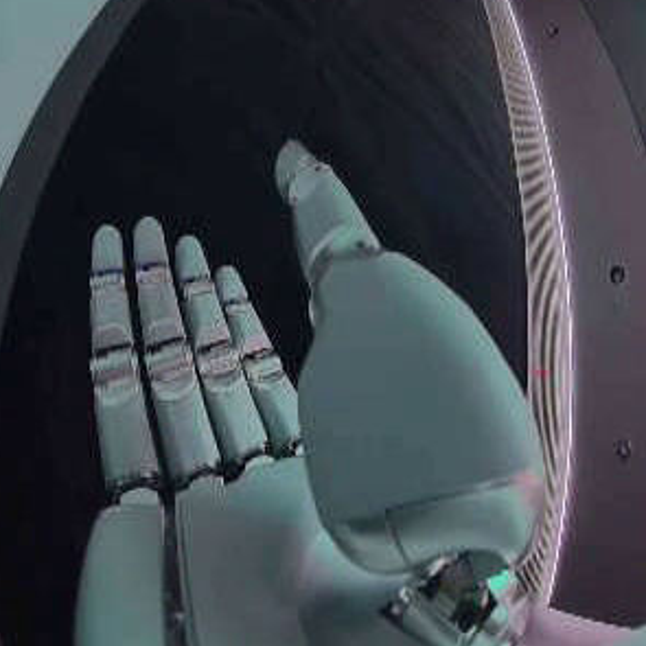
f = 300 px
<question>Is pixel <550, 119> located more distant from the camera compared to pixel <368, 29>? Reply YES or NO.</question>
<answer>YES.</answer>
<question>Farther one, pixel <406, 106> or pixel <493, 125>?</question>
<answer>Pixel <493, 125>.</answer>
<question>What's the distance to pixel <428, 84> from the camera position (cm)? Spell it out.</question>
<answer>One hundred eight centimetres.</answer>
<question>Estimate how far from the lens pixel <561, 277> is. (in cm) Spell it out.</question>
<answer>One hundred twenty-three centimetres.</answer>
<question>what depth is pixel <447, 101> at
(in cm) Spell it out.</question>
<answer>One hundred fourteen centimetres.</answer>
<question>how far is pixel <447, 101> from pixel <561, 277> in real life
(in cm) Spell it out.</question>
<answer>Ninety-four centimetres.</answer>
